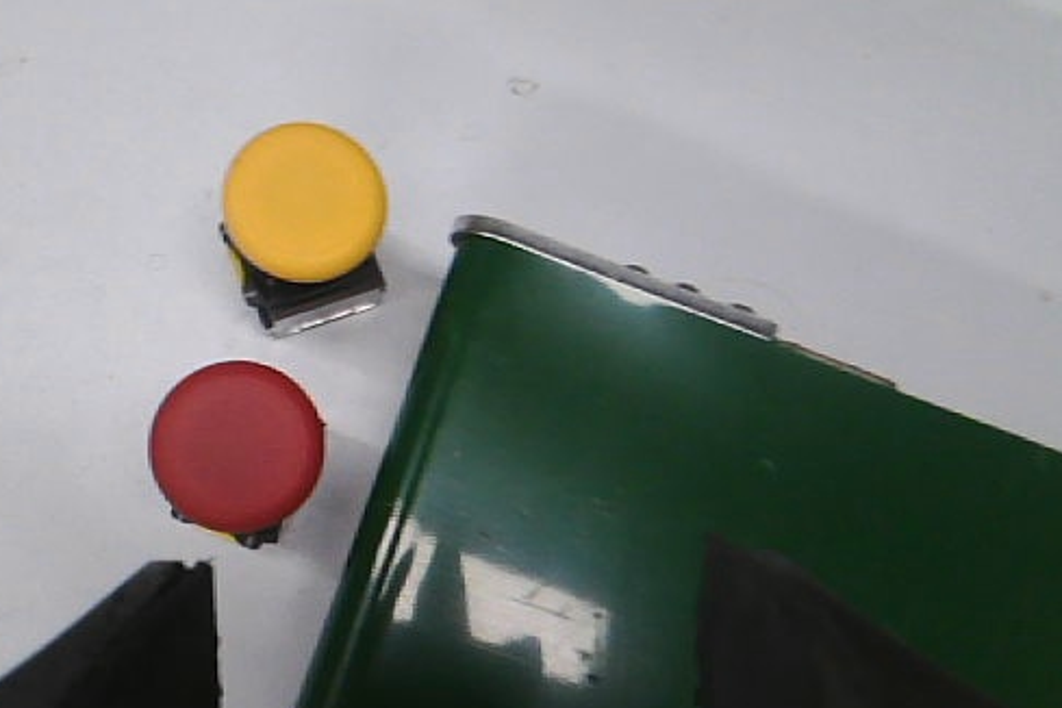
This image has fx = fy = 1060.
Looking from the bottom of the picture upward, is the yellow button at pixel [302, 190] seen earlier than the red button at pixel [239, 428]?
No.

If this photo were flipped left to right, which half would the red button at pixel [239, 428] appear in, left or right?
Right.

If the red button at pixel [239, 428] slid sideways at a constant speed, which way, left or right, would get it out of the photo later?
Right.

